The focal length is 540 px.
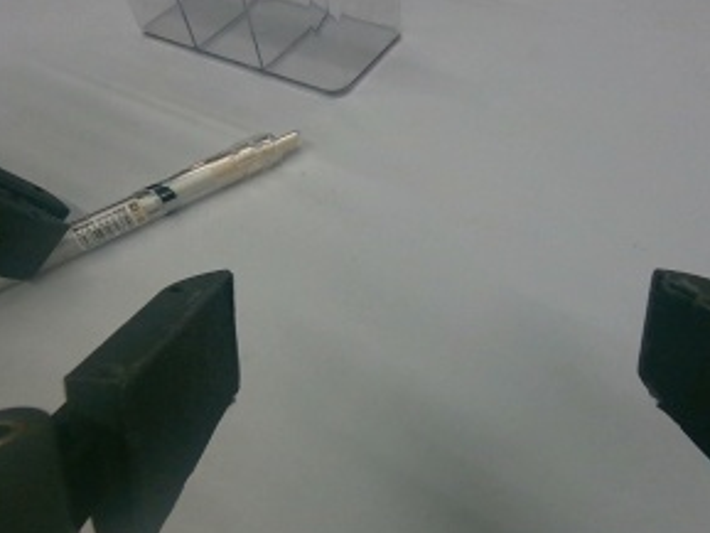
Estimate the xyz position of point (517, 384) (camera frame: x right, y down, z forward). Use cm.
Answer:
(4.7, 3.4, 15.2)

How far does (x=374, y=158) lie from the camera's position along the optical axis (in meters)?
0.214

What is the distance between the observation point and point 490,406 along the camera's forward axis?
14.9 centimetres

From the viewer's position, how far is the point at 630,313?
161mm

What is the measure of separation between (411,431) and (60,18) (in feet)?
1.004

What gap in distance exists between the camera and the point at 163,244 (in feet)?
0.650

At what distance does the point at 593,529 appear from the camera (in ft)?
0.417

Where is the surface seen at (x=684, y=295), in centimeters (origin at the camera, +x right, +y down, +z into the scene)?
(5.2, 0.5, 8.1)

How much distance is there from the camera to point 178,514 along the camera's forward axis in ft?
0.462

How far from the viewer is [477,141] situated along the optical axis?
0.704 feet

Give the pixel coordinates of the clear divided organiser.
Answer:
(266, 23)

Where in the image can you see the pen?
[175,192]

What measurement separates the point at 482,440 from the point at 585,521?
3.1 centimetres

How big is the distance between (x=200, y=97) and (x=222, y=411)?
0.198m

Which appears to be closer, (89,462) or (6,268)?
(89,462)

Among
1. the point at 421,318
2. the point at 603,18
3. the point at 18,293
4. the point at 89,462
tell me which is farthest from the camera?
the point at 603,18

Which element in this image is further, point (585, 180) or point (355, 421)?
point (585, 180)

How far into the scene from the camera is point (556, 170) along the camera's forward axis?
0.200 m

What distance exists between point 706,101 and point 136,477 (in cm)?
24.8
